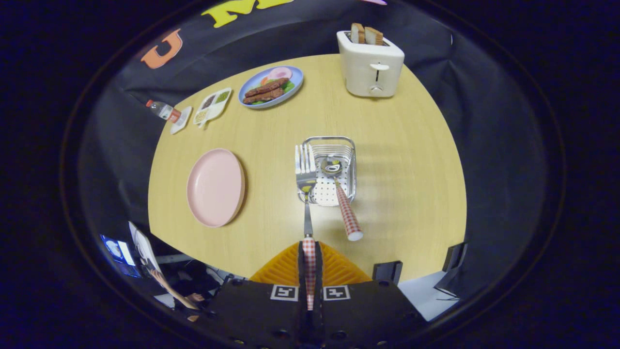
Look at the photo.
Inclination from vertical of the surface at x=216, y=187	88 deg
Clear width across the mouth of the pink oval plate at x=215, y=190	19.6 centimeters
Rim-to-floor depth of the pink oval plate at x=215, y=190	2.2 centimeters
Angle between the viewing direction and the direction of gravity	17 deg
